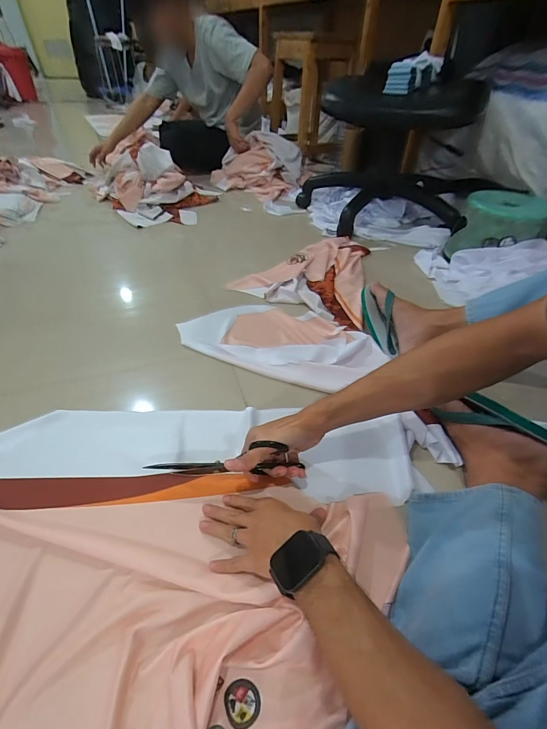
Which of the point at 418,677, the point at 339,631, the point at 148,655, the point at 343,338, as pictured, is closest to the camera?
the point at 418,677

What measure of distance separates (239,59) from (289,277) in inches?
48.50

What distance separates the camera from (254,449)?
0.439 metres

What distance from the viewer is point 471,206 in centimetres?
99.1

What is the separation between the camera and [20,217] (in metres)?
1.281

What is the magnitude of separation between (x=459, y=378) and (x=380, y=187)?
1101 millimetres

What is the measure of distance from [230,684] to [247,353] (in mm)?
509

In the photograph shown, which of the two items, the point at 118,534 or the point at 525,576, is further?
the point at 118,534

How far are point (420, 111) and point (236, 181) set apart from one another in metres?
0.854

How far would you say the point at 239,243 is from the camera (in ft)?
4.481

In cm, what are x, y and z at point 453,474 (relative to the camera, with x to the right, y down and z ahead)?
(28.2, 17.2, 53.2)

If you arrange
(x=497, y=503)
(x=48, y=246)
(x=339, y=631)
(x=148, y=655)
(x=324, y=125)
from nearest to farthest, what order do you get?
(x=339, y=631) < (x=148, y=655) < (x=497, y=503) < (x=48, y=246) < (x=324, y=125)

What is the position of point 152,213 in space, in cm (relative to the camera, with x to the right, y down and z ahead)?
(-45.1, -56.7, 130.8)

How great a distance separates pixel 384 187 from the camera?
1258 millimetres

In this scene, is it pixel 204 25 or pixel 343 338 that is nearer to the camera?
pixel 343 338

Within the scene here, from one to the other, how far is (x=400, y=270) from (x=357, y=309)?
27.7cm

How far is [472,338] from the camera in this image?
379mm

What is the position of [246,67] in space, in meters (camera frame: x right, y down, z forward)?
(-0.117, -1.320, 1.553)

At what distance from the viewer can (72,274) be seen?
124.7 cm

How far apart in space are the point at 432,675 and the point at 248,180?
1.714 meters

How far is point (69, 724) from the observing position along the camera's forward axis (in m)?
0.337

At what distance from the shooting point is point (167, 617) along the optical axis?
0.378 m

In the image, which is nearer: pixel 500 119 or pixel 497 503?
pixel 497 503
